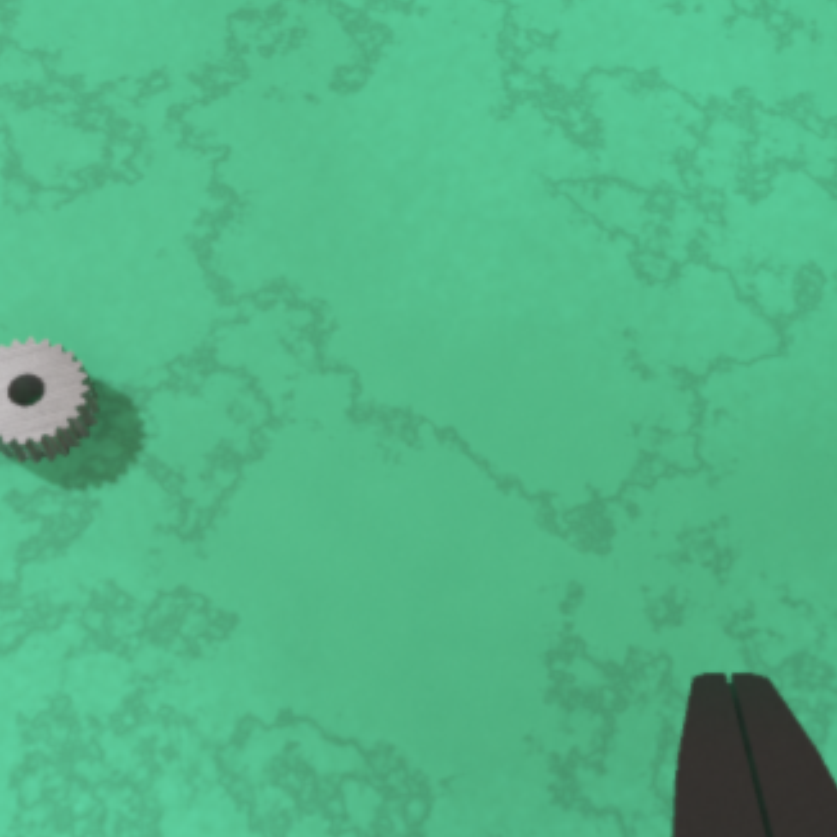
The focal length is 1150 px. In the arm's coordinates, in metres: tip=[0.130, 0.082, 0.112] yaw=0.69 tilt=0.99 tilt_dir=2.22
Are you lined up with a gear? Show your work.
Gear: pixel (21, 383)
Where the gripper would land if it went straight down: (665, 741)
Offset right in the picture ~ -0.121 m
Offset up in the picture ~ 0.065 m
Picture right, in the arm's axes = (cos(yaw), sin(yaw)) = (cos(0.69), sin(0.69)) = (0.771, 0.637)
Picture up, in the arm's axes = (-sin(yaw), cos(yaw)) = (-0.637, 0.771)
Move = offset right * picture right + offset up * picture up = -0.121 * (0.771, 0.637) + 0.065 * (-0.637, 0.771) = (-0.135, -0.027) m
Target = tip + move = (0.130, 0.082) + (-0.135, -0.027) = (-0.005, 0.055) m
Distance to move = sqrt((-0.135)**2 + (-0.027)**2) = 0.138 m
Lined up (within 0.02 m)? 0.138 >= 0.02, so no
